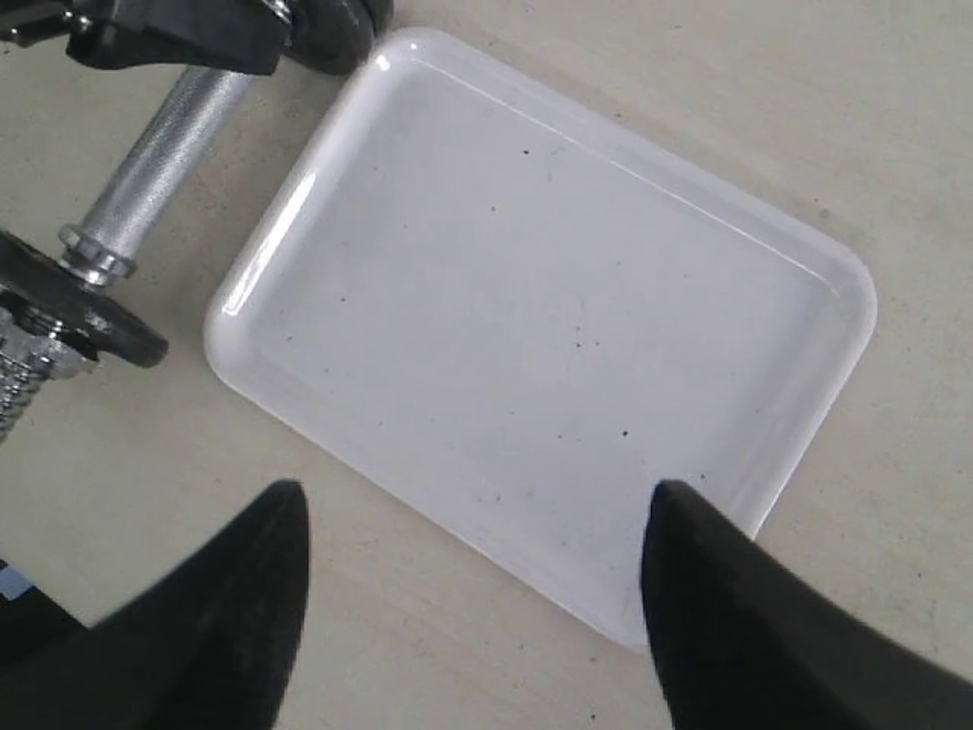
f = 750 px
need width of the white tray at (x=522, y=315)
26.8 cm
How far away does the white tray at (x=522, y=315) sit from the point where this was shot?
35.0 cm
